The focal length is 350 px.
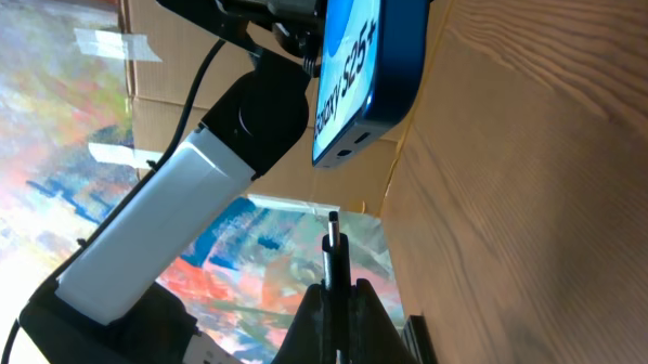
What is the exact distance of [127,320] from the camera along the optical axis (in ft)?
0.984

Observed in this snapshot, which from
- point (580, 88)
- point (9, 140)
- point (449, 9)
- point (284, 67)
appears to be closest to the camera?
point (284, 67)

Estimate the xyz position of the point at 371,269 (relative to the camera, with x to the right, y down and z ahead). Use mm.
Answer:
(136, 250, 1011)

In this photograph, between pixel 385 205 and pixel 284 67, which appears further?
pixel 385 205

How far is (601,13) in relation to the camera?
30.5 centimetres

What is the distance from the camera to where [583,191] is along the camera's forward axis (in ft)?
0.971

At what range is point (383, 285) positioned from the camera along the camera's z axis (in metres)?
1.039

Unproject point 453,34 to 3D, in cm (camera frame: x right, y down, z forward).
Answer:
(22.8, -26.1, 61.1)

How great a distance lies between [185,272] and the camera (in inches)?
40.40

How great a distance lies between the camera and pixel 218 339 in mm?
1171

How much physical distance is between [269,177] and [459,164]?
1.529 ft

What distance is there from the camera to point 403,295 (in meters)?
0.655

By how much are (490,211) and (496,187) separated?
0.030 m

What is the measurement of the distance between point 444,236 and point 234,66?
1.664ft

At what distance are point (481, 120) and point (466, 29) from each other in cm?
18.8

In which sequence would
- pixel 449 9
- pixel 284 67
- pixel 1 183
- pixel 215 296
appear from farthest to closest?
pixel 215 296
pixel 1 183
pixel 449 9
pixel 284 67

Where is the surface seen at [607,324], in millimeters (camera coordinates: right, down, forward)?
(211, 106, 257)

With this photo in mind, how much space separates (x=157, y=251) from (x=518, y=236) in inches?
13.62

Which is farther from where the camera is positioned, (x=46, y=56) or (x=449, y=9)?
(x=46, y=56)

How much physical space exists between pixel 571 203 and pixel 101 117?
869 mm

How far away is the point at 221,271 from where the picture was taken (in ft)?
3.355

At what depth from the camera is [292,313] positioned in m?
1.116

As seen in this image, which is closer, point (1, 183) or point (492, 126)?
point (492, 126)
